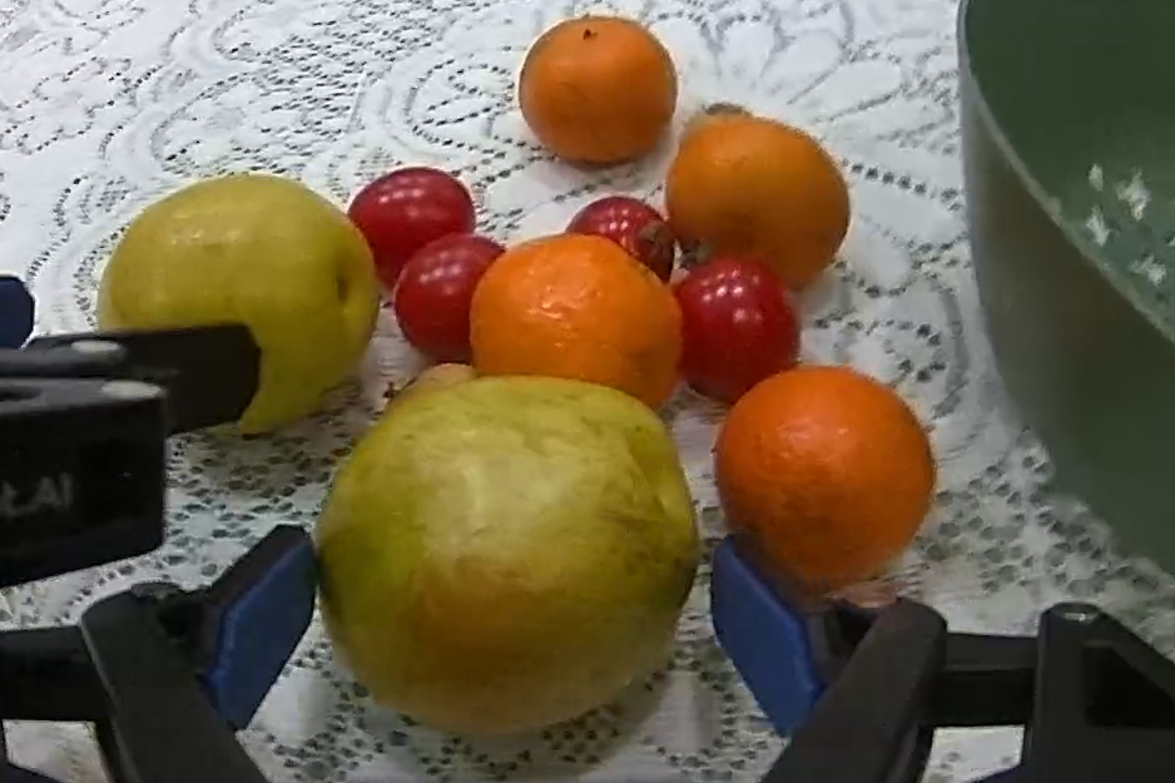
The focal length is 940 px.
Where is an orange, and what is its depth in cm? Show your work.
Pixel: (564, 307)
Opposite edges: (473, 293), (680, 331)
Size in pixels = √((680 - 473)² + (331 - 293)²) = 210 px
Physical size ≈ 4.5 cm
Depth = focal length × physical size / size in pixels = 940 × 4.5 / 210 = 20.1 cm
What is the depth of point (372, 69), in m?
0.34
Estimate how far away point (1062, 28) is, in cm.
21.1
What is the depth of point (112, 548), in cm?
9.7
